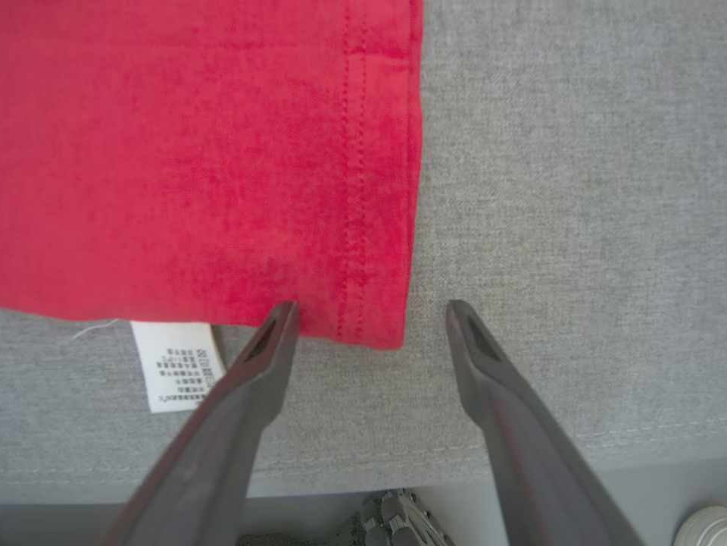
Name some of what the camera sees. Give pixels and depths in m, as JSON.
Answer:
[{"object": "white care label", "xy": [176, 365], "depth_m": 0.111}]

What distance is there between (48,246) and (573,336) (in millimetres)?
154

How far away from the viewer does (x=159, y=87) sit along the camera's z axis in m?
0.102

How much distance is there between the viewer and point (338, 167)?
10.3 centimetres

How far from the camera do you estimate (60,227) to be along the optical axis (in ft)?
0.343

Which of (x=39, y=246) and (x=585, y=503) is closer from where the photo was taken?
(x=585, y=503)

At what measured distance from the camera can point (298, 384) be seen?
0.112 m

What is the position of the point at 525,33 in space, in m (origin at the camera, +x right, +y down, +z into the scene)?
(0.047, -0.070, 0.104)

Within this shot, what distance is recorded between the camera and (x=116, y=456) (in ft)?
0.392

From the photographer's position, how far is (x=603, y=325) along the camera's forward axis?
110 mm

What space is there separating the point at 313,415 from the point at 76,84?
0.375ft

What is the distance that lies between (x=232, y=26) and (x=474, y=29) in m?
0.067

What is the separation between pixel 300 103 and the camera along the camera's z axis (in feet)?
0.334

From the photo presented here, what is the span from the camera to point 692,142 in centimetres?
10.5

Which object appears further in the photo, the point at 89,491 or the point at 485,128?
the point at 89,491

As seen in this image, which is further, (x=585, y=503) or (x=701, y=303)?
(x=701, y=303)

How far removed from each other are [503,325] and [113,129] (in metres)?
0.123

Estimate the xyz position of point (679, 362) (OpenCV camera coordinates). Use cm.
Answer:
(10.3, 2.9, 11.3)
